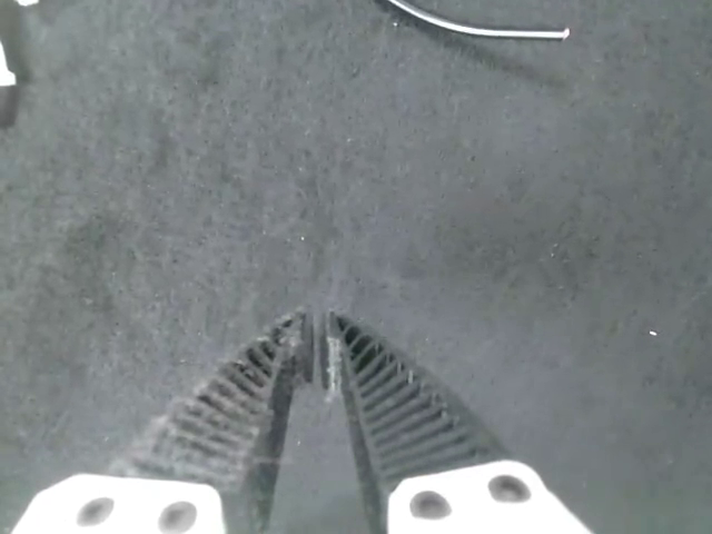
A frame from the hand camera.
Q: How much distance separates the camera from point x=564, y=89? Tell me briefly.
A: Close to 183 mm.
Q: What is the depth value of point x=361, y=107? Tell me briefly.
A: Roughly 182 mm from the viewpoint.
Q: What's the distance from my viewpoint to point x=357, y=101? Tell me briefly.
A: Depth: 181 mm.
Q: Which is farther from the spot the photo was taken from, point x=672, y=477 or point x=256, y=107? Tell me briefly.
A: Farther: point x=672, y=477
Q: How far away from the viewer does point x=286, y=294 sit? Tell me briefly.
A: Roughly 191 mm from the viewpoint.
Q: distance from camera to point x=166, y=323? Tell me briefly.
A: It's about 191 mm away.
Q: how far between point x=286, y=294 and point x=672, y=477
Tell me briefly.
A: Around 176 mm.
